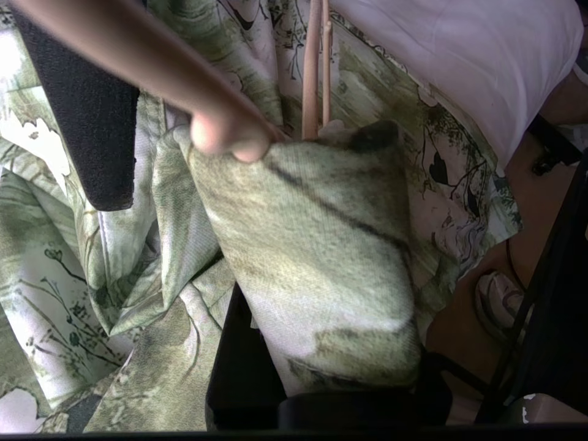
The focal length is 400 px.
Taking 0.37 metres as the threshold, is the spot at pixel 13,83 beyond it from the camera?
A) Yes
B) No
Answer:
B) No
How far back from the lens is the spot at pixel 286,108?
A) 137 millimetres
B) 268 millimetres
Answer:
B) 268 millimetres
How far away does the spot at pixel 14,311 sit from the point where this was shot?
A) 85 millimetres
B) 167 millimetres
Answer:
B) 167 millimetres
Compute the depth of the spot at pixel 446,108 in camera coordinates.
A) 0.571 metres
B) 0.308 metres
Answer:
B) 0.308 metres
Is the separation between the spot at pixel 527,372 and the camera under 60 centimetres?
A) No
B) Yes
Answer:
B) Yes
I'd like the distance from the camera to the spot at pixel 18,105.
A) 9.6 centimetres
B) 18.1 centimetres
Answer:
B) 18.1 centimetres
